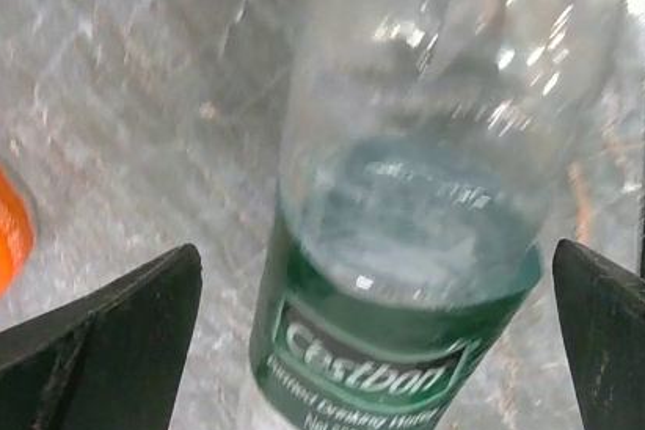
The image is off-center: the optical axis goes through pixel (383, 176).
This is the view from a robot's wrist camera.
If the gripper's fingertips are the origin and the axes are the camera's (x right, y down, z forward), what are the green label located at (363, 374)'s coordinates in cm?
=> (-0.3, 2.3, -2.1)
